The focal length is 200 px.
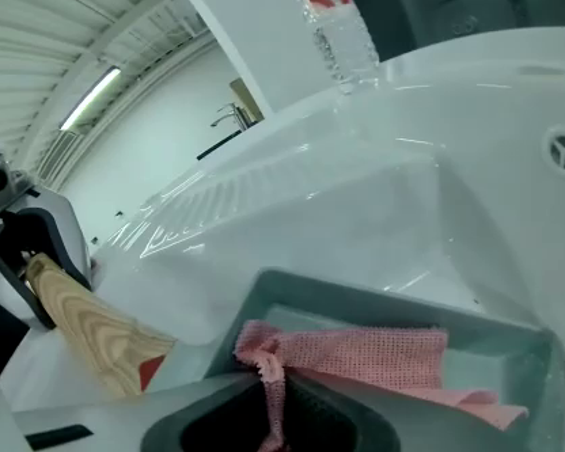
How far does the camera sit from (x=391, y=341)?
96 millimetres

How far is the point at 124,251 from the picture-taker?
0.171 meters

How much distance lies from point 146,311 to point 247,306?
0.100 m

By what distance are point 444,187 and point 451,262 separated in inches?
2.54

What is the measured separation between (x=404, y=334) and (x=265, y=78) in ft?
1.448

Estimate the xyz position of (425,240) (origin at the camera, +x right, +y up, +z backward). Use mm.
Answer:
(129, -9, -164)

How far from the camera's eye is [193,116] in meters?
3.013

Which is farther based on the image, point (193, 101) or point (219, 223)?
point (193, 101)

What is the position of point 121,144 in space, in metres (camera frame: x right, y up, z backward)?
(-2.725, 1.522, -2.988)

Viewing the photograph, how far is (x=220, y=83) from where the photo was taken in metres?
3.012

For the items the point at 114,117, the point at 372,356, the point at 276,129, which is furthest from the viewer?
the point at 114,117

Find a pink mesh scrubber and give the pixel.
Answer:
(366, 359)

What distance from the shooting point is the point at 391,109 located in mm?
183

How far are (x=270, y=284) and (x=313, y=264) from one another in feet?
0.188

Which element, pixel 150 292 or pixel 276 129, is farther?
pixel 276 129

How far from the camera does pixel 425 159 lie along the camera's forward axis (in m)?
0.153

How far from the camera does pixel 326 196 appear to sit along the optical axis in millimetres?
161

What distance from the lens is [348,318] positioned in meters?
0.116
